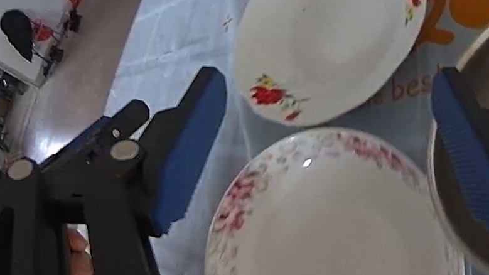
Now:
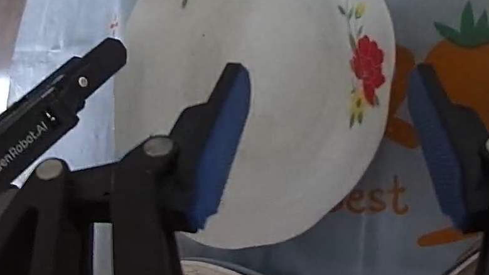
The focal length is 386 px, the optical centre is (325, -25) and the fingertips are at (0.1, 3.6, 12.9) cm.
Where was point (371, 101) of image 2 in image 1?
[416, 4]
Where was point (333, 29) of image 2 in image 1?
out of view
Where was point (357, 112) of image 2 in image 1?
[409, 16]
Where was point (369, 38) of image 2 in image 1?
out of view
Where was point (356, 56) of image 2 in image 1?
out of view
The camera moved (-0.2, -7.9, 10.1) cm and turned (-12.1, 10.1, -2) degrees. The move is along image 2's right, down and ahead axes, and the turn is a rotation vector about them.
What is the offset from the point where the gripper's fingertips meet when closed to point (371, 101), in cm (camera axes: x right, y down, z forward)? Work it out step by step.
In image 1: (416, 4)
Lens distortion: small
Without the rotation = (416, 4) rotated by (12.1, -10.1, 2) degrees = (347, -76)
Disparity in y = -76 − 101 = -177 px
Pixels from centre = -76 − (-25) = -51 px
Depth = (focal length × move down − pixels from centre × move ahead) ÷ disparity = (386 × (-7.9) − (-51) × 10.1) ÷ (-177) = (-3049.4 − (-515.1)) ÷ (-177) = -2534.3 ÷ (-177) = 14.3 cm
Right of the camera ≈ 1.8 cm
Down from the camera ≈ 4.9 cm
From the fingertips = (right, down, depth) − fingertips = (1.8, 4.9, 14.3) − (0.1, 3.6, 12.9) = (1.7, 1.3, 1.4) cm
If I closed now, would that point be between the fingertips? maybe
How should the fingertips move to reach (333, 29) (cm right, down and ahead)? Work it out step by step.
In image 1: out of view, so can't triangulate
Estimated depth ≈ 18.3 cm
Right of the camera = (x − centre x) × depth ÷ focal length = (333 − 325) × 18.3 ÷ 386 = 0.4 cm
Down from the camera = (y − centre y) × depth ÷ focal length = (29 − (-25)) × 18.3 ÷ 386 = 2.6 cm
From the fingertips = (right, down, depth) − fingertips = (0.4, 2.6, 18.3) − (0.1, 3.6, 12.9) = (0.3, -1.0, 5.4) cm
If I closed now, would that point be between the fingertips? no
